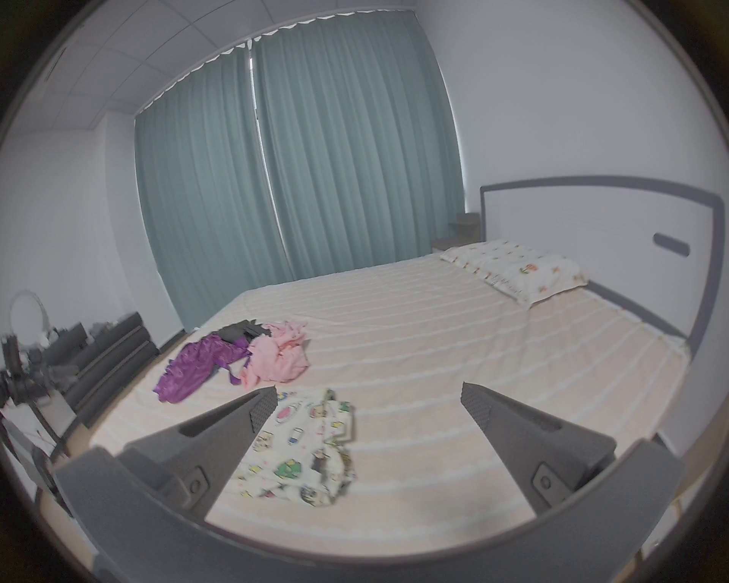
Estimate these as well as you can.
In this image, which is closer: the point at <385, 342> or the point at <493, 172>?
the point at <385, 342>

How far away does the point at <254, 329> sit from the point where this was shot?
66.7 centimeters

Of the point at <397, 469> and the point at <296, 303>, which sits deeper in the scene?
the point at <296, 303>

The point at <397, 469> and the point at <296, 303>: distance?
90.5 centimeters

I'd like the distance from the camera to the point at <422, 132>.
132.1 centimeters

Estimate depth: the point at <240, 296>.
137.7 centimeters

